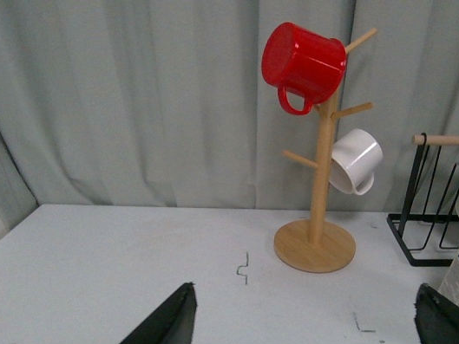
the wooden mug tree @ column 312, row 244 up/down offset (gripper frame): 23.3 cm down.
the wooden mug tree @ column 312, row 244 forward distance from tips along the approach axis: 35.1 cm.
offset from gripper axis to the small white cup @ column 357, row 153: 11.3 cm right, then 9.4 cm down.
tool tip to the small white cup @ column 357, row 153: 39.4 cm.
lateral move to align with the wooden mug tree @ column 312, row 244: 6.0 cm right.
